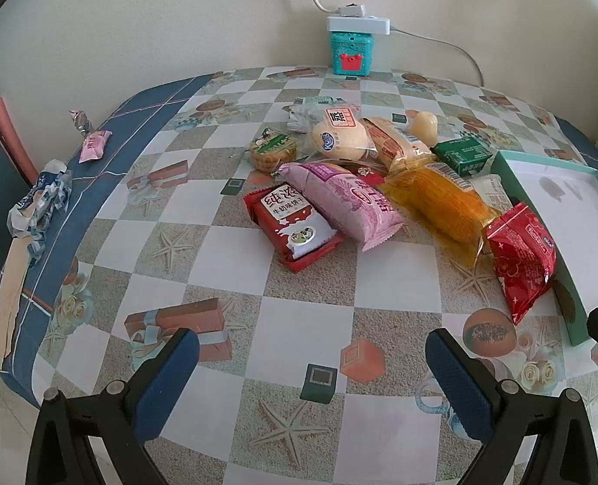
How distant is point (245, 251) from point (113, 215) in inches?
7.54

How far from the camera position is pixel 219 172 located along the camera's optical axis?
283mm

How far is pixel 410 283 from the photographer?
0.19 metres

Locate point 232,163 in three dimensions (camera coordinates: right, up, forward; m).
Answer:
(-0.076, 0.091, 0.290)

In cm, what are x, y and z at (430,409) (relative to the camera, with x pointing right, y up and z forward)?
(8.4, -10.8, 13.1)

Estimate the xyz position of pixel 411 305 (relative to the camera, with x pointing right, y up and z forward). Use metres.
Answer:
(0.082, -0.045, 0.177)

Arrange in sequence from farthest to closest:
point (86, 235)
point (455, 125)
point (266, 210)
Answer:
point (455, 125)
point (86, 235)
point (266, 210)

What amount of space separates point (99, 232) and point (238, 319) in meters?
0.22

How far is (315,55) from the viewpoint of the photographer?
1.527ft

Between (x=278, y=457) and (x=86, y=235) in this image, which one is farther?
(x=86, y=235)

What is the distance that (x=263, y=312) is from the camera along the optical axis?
18.5 cm

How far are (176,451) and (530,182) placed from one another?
45.6 cm

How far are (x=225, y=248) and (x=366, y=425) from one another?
174 millimetres

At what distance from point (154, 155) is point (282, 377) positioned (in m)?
0.34

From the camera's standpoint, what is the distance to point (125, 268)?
8.62 inches

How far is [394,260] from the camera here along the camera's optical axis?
0.20 m

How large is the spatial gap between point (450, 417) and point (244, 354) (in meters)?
0.15

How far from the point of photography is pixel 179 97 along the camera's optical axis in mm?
458

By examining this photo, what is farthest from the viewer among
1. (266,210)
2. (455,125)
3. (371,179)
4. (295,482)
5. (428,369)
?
(455,125)

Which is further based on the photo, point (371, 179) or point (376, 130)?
point (376, 130)

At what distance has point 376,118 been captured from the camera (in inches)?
10.88

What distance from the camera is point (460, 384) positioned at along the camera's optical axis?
69mm

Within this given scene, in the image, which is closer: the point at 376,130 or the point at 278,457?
the point at 278,457
